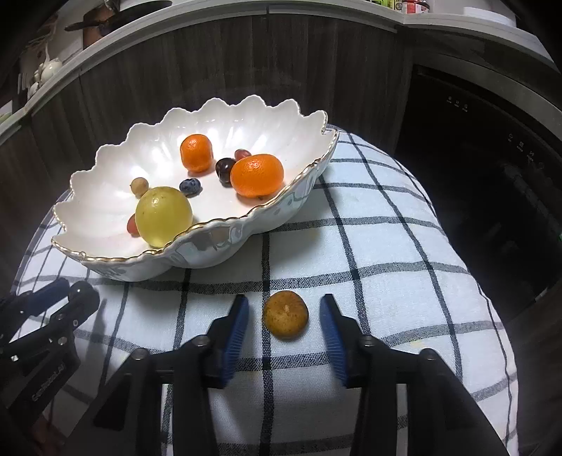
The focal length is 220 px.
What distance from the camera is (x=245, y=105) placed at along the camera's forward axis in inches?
9.93

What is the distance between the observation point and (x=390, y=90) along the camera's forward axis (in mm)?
471

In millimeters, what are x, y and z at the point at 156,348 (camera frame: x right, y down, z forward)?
(-83, 70, 111)

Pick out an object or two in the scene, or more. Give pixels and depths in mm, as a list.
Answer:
- small brown fruit (285, 315): 107 mm

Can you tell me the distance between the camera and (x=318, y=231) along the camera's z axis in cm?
17.3

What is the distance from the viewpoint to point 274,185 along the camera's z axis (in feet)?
0.579

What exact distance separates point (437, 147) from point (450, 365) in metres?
0.526

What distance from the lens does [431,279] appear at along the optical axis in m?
0.132

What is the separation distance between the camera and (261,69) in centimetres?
42.6

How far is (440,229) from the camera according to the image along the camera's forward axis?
0.564 feet

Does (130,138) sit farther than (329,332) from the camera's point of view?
Yes

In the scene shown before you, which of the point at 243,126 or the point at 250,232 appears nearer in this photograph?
the point at 250,232

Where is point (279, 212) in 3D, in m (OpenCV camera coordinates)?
(-0.003, -0.017, 0.122)

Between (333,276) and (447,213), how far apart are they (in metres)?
0.473

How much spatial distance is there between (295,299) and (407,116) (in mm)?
649

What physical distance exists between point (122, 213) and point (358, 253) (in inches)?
9.39

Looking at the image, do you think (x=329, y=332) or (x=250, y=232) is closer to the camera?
(x=329, y=332)

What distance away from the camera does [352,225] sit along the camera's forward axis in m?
0.176
